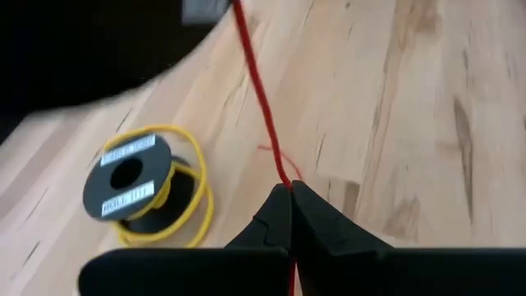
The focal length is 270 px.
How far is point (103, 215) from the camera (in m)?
0.164
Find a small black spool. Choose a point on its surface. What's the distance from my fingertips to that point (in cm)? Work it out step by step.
Where the fingertips would meet: pixel (289, 197), depth ~ 11.0 cm
Small black spool: pixel (128, 175), depth ~ 18.6 cm
Ahead = object depth - fingertip depth = 18.6 - 11.0 = 7.6 cm
Right of the fingertips ~ -10.6 cm
Down from the fingertips ~ -0.1 cm
Total distance = sqrt(ahead**2 + right**2 + down**2) = sqrt(7.6**2 + (-10.6)**2 + (-0.1)**2) = 13.0 cm
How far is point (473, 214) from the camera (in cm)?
16.9
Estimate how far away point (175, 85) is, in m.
0.277
